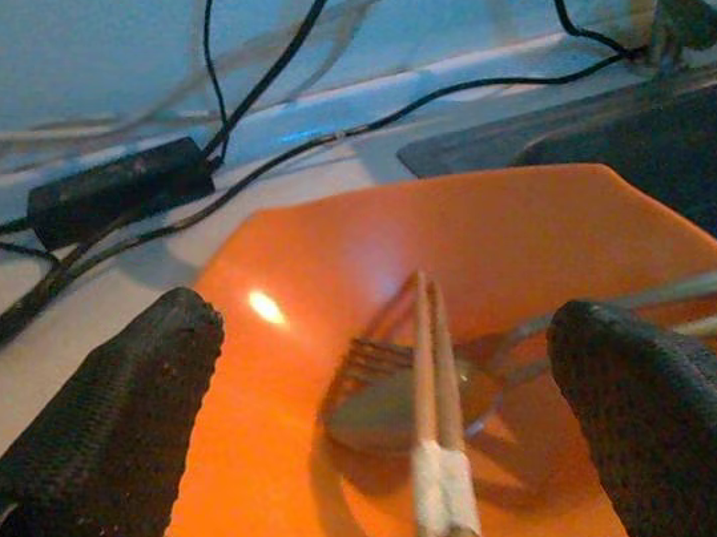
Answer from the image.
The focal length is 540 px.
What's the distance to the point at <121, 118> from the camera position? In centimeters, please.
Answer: 41
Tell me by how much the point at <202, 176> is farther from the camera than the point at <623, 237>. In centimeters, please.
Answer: 20
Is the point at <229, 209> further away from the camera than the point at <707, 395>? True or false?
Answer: True
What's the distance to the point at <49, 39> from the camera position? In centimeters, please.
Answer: 37
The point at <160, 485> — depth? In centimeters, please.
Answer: 7
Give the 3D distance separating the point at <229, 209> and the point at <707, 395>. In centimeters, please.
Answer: 36
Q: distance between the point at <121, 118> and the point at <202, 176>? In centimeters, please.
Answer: 8
